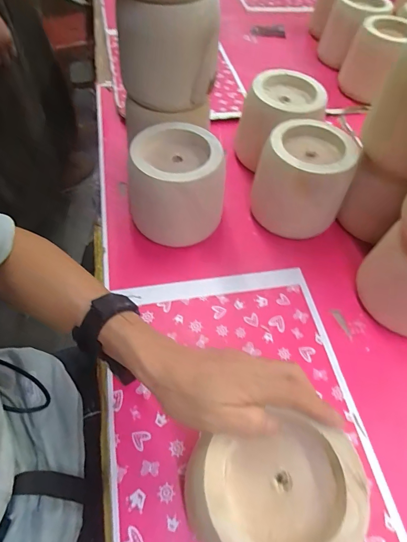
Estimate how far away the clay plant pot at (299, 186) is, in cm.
53.0
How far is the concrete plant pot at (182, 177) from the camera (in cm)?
50.2
